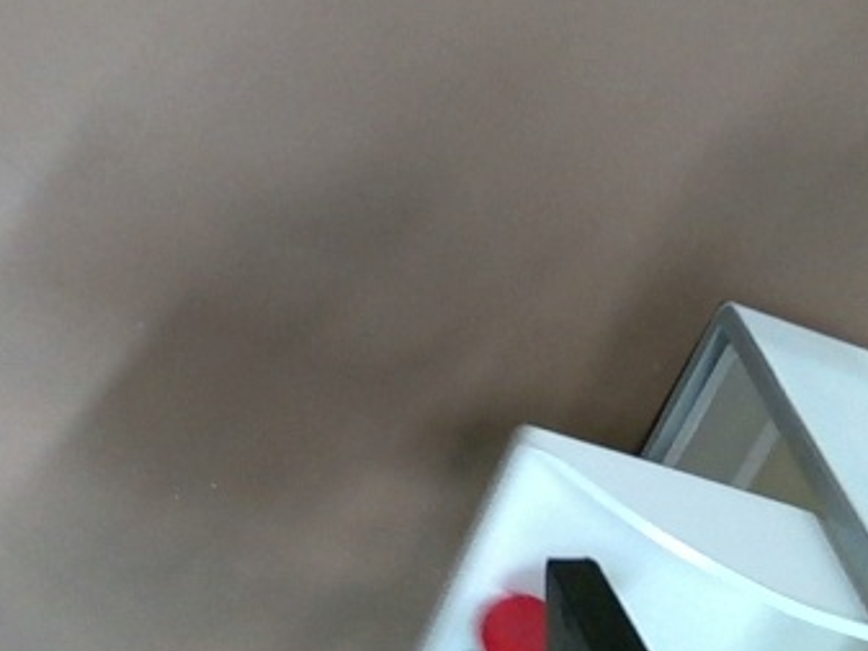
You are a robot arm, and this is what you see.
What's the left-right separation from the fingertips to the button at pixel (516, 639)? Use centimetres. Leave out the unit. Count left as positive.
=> -9
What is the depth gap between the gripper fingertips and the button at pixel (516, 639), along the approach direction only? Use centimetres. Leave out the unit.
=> 19
